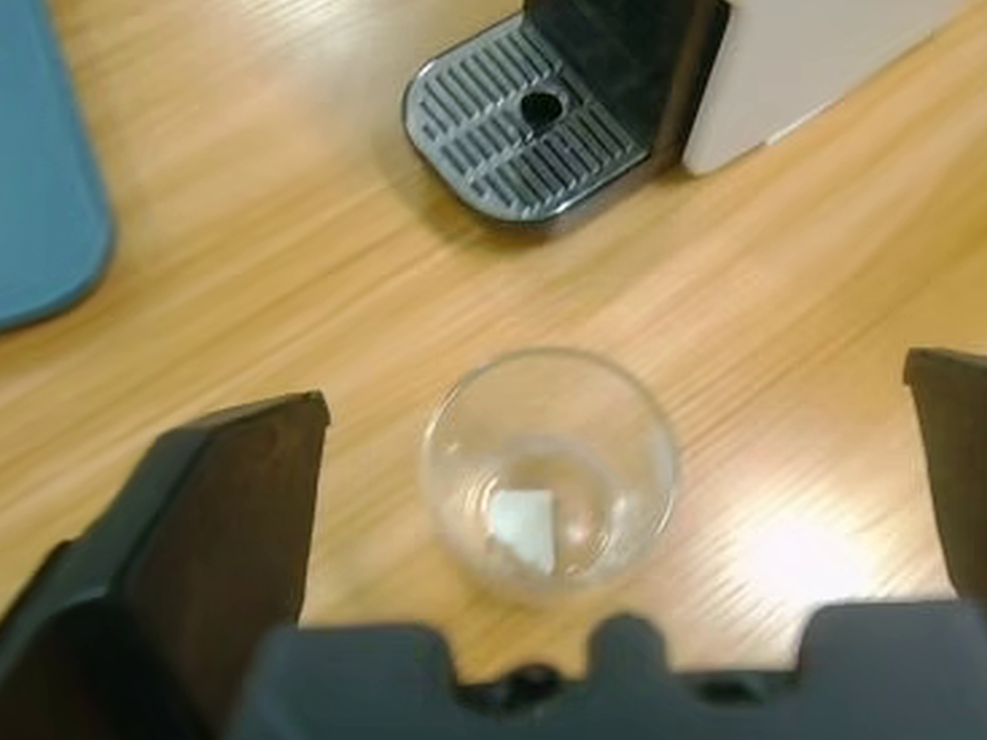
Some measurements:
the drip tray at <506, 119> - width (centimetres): 8.3
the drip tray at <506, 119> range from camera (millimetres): 317
